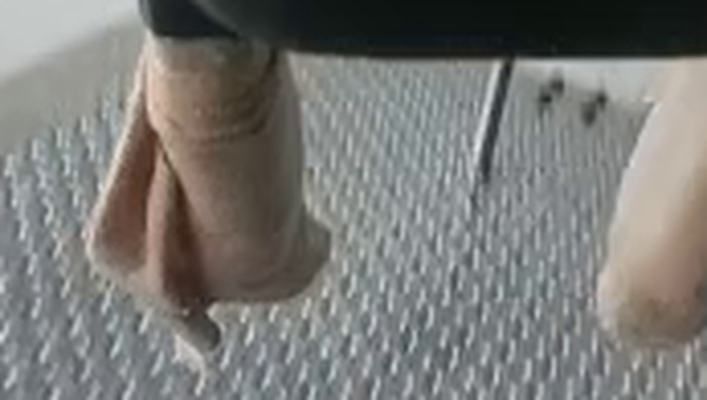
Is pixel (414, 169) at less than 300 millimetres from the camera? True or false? false
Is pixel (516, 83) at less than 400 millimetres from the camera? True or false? false
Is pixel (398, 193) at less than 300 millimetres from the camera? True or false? false
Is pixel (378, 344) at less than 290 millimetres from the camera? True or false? false
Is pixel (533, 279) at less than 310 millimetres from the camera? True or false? false
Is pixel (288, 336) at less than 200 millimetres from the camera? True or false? false
